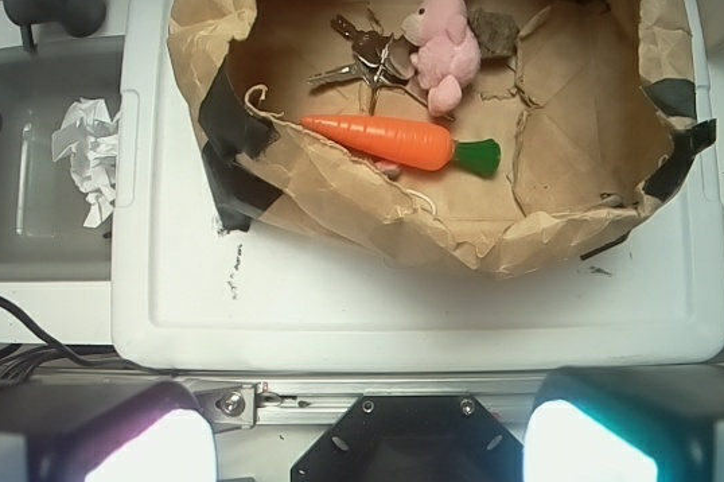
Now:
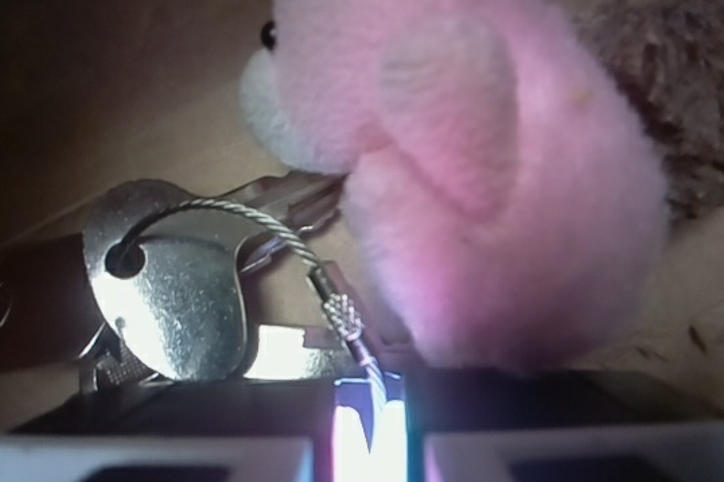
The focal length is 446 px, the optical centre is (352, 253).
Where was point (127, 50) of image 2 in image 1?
out of view
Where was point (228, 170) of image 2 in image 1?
[392, 16]
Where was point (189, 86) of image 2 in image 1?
out of view
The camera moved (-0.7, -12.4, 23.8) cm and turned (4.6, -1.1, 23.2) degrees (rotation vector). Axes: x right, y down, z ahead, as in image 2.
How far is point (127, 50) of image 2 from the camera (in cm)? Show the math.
Same point in image 1: out of view, so can't triangulate
Depth ~ 7.8 cm
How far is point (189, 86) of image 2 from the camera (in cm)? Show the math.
Same point in image 1: out of view, so can't triangulate
Depth ~ 8.0 cm
